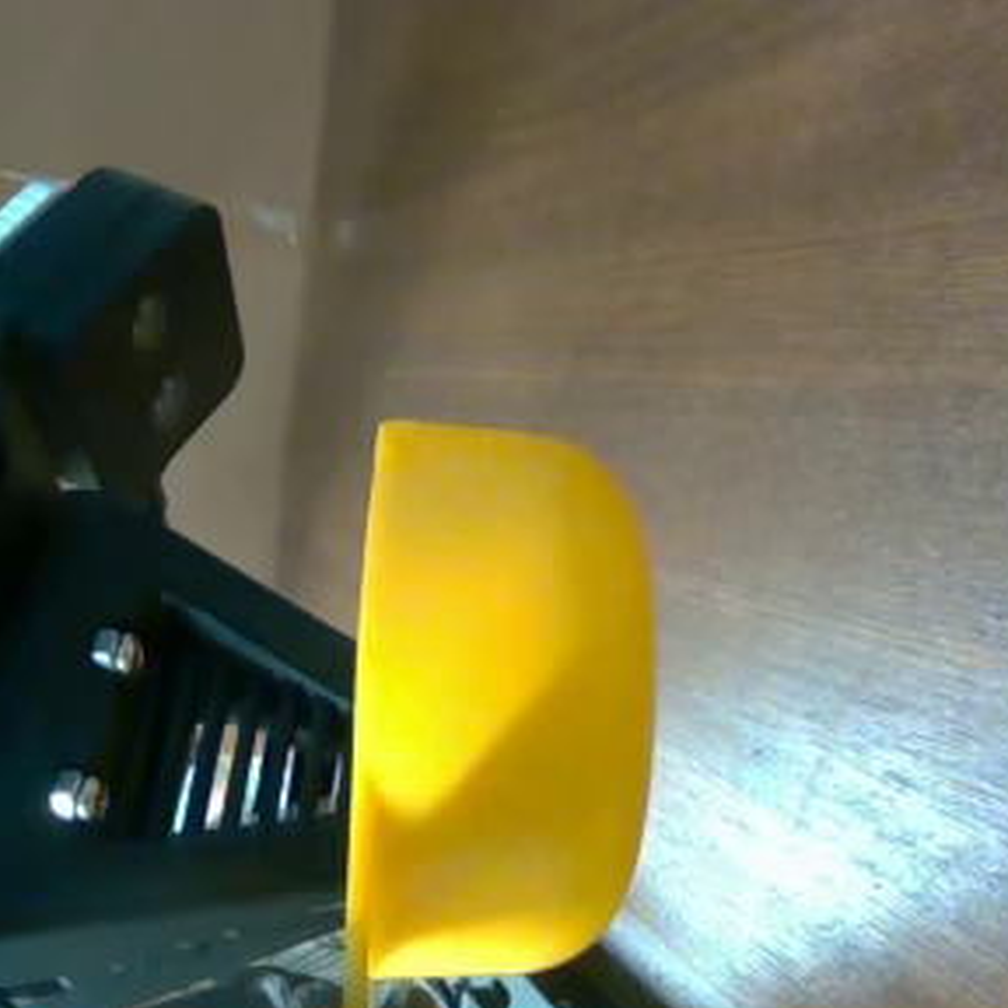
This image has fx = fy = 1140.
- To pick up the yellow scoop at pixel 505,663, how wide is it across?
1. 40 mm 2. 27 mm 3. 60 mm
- 2
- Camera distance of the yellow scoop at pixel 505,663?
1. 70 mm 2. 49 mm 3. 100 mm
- 3
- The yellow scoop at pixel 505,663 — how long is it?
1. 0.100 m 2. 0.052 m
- 2
